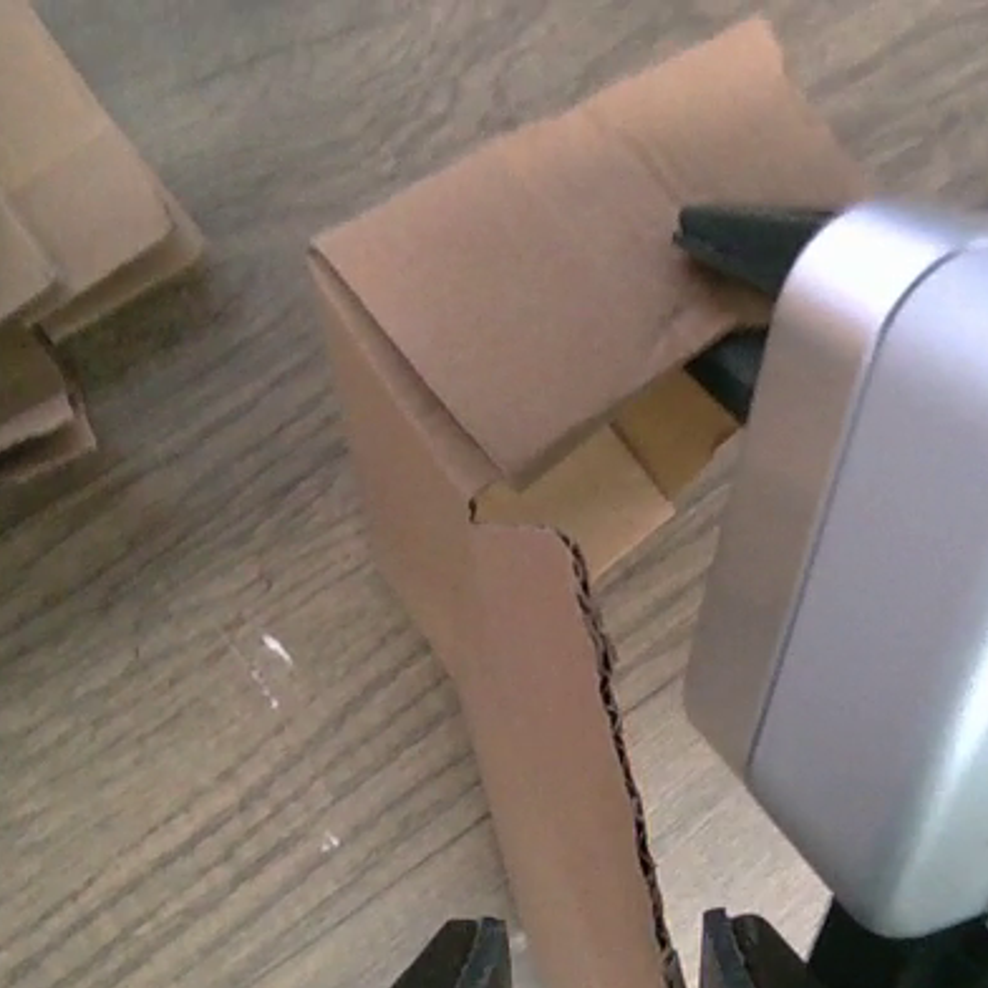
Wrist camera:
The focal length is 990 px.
how far ahead along the gripper direction is the box near column 517, row 313
Answer in centimetres. A rough figure will do. Spell it out. Eight centimetres
Does reaching the box near column 517, row 313 mean moving the hand left or right? Left
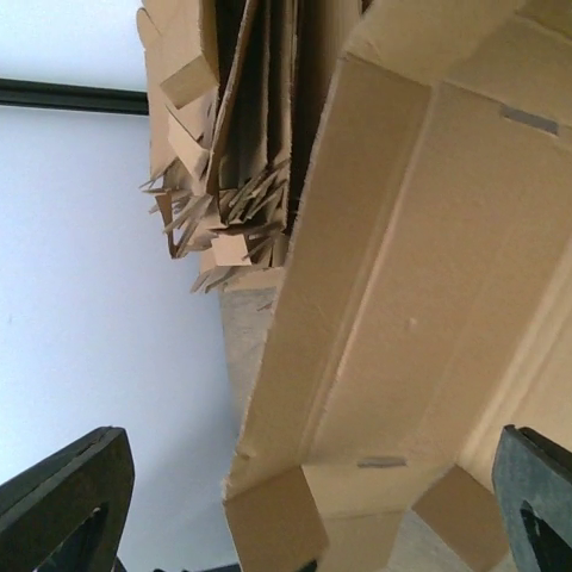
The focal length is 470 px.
how far ahead along the gripper direction is the box near column 399, row 340
Answer in centimetres. A rough figure will do. Spell it out. Eleven centimetres
Does reaching the box near column 399, row 340 mean moving the hand left or right? Right
